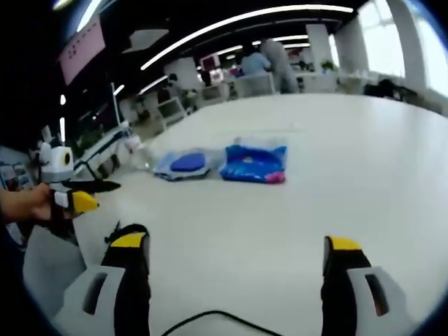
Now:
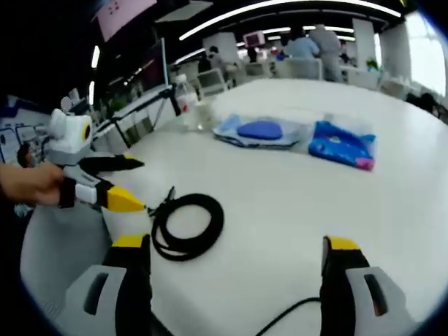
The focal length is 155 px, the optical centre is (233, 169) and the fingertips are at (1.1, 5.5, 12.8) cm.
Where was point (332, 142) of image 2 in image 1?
[244, 163]
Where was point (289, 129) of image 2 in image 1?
[210, 158]
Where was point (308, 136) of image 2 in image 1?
[220, 163]
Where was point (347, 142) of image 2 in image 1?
[259, 159]
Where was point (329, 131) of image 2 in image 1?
[240, 153]
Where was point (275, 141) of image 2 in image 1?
[195, 171]
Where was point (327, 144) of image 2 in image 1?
[239, 166]
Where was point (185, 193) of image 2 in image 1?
[128, 224]
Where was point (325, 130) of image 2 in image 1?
[236, 153]
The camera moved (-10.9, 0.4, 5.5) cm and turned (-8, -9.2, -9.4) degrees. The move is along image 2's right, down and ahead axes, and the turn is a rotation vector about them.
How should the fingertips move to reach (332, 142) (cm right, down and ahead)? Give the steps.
Match in image 1: (244, 163)
Lens distortion: too large to triangulate
Estimated depth ~ 24.4 cm
Right of the camera ~ 18.4 cm
Down from the camera ~ -5.0 cm
Offset = (right, down, depth) - fingertips = (18.4, -5.0, 24.4) - (1.1, 5.5, 12.8) = (17.3, -10.5, 11.6) cm
Is that point where the fingertips would close? no
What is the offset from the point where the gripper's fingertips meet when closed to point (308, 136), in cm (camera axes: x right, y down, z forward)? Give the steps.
Match in image 1: (220, 163)
Lens distortion: too large to triangulate
Estimated depth ~ 26.2 cm
Right of the camera ~ 13.9 cm
Down from the camera ~ -6.1 cm
Offset = (right, down, depth) - fingertips = (13.9, -6.1, 26.2) - (1.1, 5.5, 12.8) = (12.8, -11.6, 13.4) cm
Is that point where the fingertips would close? no
